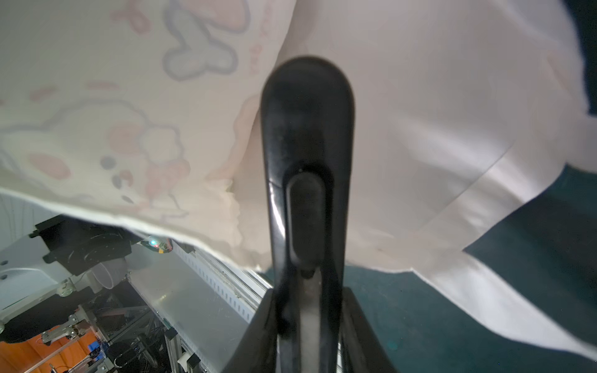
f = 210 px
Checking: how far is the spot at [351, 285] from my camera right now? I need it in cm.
approx. 22.2 centimetres
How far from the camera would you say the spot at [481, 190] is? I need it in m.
approx. 0.139 metres
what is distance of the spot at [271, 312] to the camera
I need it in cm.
approx. 7.7 centimetres
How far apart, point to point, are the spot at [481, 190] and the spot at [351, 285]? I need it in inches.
approx. 5.7 inches
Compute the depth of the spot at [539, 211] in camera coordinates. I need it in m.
approx. 0.128 metres
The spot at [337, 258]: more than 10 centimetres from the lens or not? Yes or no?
no
